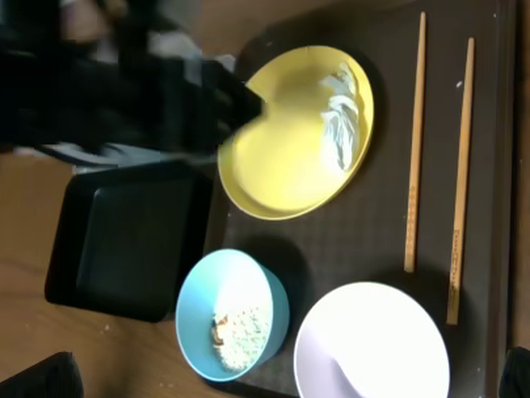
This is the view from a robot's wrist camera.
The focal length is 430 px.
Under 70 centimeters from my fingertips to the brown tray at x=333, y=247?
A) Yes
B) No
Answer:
A
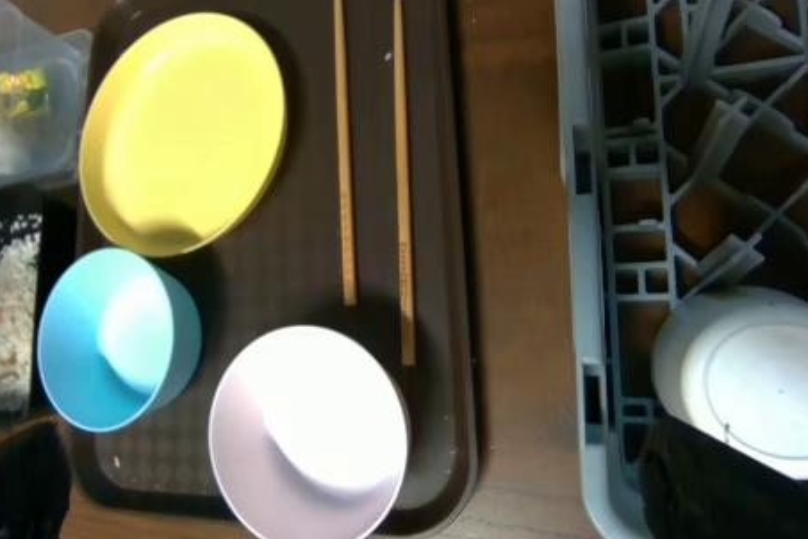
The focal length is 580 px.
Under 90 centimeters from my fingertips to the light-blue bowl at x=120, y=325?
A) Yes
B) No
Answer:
A
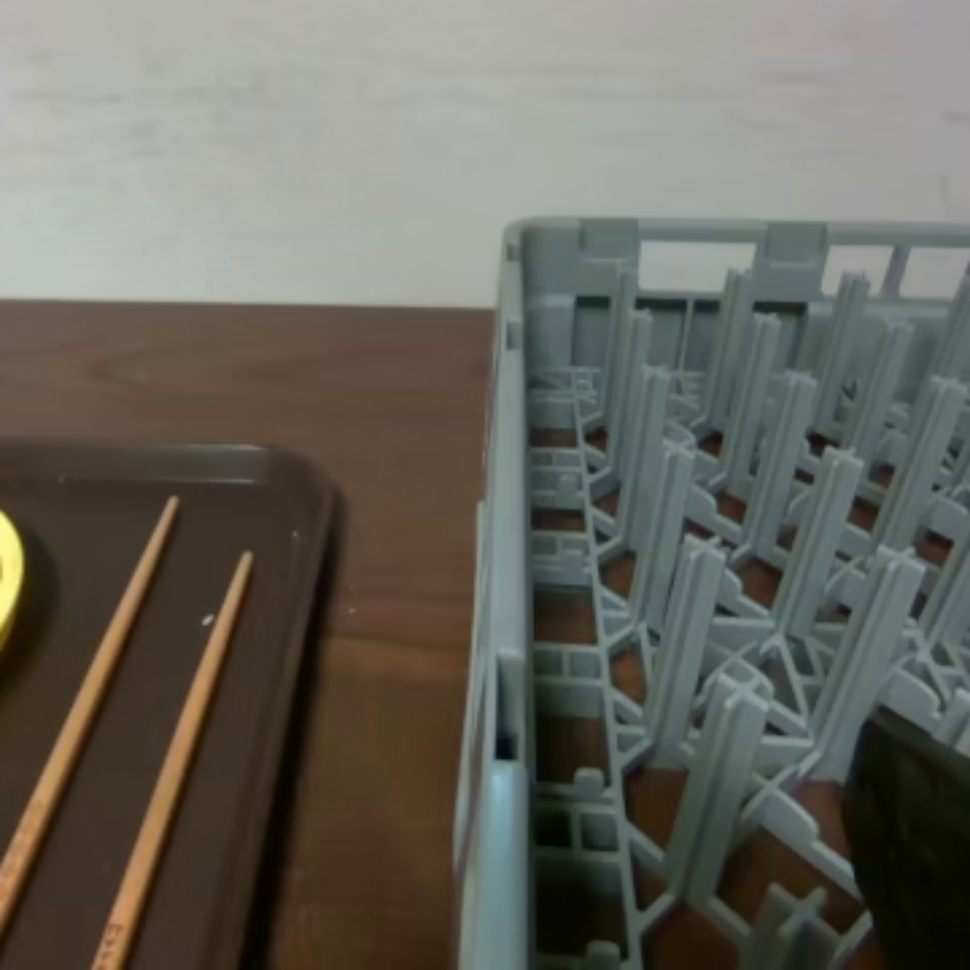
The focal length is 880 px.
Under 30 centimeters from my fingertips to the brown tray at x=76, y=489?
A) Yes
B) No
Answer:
B
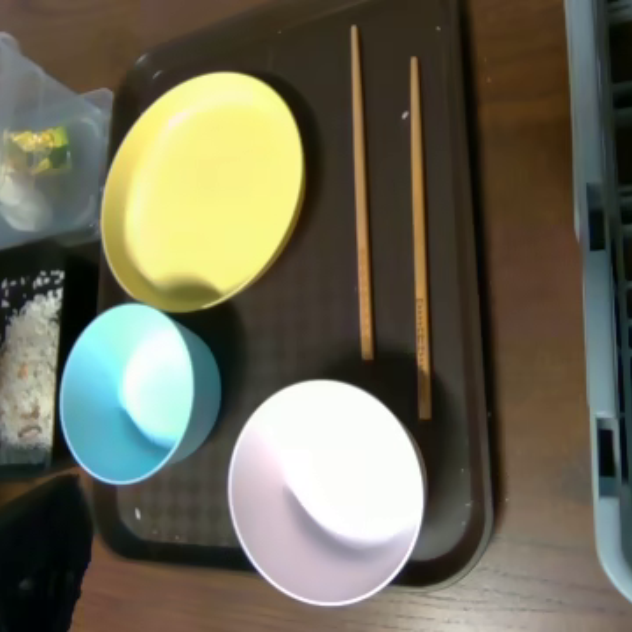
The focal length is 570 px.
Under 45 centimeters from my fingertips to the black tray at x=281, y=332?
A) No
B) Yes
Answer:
B
